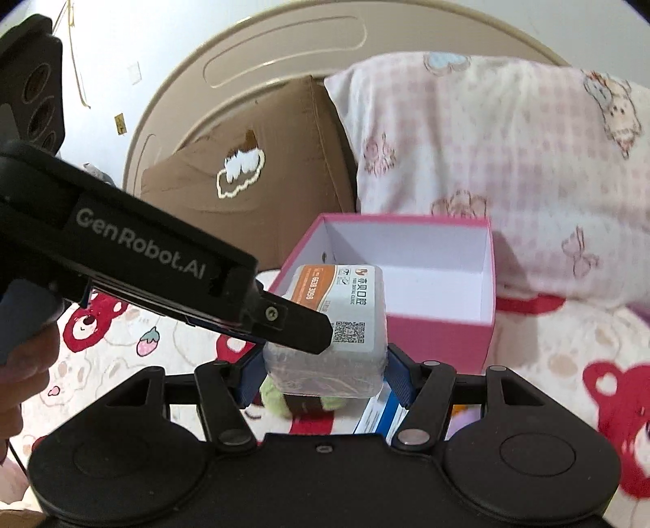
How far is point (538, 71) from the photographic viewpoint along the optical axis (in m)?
0.28

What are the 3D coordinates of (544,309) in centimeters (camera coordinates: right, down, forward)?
(33.7, 4.2, 36.9)

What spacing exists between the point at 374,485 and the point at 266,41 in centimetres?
69.7

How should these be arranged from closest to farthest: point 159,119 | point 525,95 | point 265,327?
point 265,327 < point 525,95 < point 159,119

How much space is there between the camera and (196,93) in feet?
1.98

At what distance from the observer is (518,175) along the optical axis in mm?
360

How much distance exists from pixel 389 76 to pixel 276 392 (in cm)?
47.8

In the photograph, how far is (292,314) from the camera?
0.10 m

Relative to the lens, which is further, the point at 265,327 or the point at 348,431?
the point at 348,431

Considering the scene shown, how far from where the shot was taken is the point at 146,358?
49.7cm

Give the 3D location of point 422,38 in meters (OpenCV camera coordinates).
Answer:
(0.168, -0.411, 0.368)

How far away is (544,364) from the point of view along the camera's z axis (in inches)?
12.15

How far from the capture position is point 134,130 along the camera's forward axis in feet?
2.42

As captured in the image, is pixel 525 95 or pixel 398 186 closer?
pixel 525 95

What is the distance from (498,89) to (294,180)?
379mm

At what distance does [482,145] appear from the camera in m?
0.37

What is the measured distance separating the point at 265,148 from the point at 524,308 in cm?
52.4
